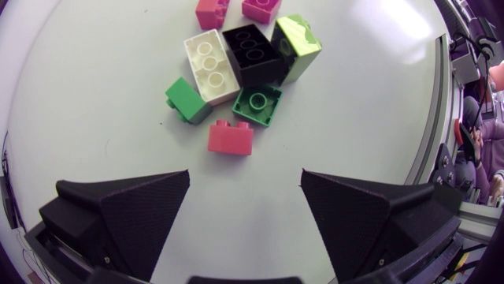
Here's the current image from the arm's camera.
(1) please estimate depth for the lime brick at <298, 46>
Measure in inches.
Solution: 3.9 in
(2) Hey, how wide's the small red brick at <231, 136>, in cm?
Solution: 2.0 cm
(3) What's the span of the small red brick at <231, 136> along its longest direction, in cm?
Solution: 3.2 cm
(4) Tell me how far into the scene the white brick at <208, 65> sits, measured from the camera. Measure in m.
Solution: 0.141 m
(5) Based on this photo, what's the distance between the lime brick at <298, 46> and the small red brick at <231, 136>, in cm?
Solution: 7.6 cm
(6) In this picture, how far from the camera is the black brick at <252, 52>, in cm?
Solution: 12.7 cm
